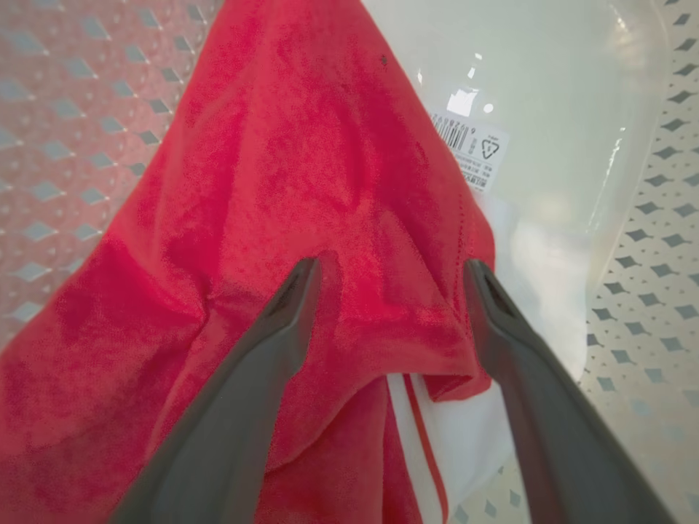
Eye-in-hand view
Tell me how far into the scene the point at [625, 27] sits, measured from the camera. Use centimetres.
Roughly 14.9 centimetres from the viewpoint.
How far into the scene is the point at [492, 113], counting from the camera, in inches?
It's roughly 6.5 inches from the lens.
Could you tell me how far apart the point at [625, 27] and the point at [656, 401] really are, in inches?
6.6 inches
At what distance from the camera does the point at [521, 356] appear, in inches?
Looks like 2.8 inches.
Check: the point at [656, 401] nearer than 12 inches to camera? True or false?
true
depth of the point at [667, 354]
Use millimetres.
I'd estimate 129 millimetres.
